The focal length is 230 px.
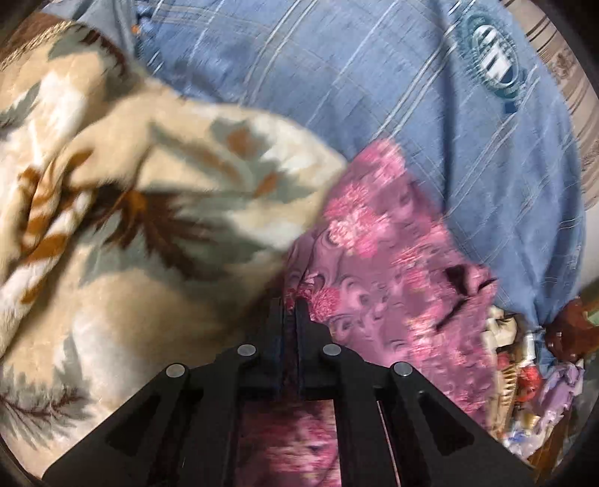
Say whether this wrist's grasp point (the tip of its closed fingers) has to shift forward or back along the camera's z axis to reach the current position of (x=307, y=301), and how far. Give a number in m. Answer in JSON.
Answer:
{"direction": "back", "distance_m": 0.023}

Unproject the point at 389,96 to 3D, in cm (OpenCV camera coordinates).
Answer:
(10.4, -15.5, 18.8)

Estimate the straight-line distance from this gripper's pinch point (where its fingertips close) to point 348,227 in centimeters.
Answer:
6.5

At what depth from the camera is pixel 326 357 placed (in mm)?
70

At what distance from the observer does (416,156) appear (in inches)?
8.68

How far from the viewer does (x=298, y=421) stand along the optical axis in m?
0.076

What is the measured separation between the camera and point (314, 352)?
7.6 centimetres

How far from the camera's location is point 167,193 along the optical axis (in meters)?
0.101

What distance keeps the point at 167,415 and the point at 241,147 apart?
142mm

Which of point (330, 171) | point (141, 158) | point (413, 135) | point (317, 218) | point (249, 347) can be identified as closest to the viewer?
point (249, 347)

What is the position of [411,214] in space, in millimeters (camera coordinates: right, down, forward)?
(108, -27, 183)

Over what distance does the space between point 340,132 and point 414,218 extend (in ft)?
0.374

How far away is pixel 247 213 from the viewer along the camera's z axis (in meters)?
0.123

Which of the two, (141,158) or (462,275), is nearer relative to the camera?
(141,158)

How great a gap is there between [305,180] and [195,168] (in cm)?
7.6

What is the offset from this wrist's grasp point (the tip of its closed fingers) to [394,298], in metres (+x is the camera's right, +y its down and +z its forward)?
(0.077, 0.003, 0.023)

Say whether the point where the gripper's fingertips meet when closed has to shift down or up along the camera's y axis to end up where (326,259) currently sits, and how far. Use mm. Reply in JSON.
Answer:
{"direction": "up", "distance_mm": 27}

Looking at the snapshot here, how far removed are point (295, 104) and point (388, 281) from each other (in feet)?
0.607

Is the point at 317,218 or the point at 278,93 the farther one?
the point at 278,93

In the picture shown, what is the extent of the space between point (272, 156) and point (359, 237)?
80 millimetres

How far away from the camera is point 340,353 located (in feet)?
0.233

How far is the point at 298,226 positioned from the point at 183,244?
6.7 cm

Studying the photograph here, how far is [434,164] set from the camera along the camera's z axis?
0.727 feet

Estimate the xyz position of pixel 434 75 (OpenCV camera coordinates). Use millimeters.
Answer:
(161, -187, 165)

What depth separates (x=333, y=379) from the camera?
6.4 cm

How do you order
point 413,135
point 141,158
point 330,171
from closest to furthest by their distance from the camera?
point 141,158 → point 330,171 → point 413,135

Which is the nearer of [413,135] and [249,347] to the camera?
[249,347]
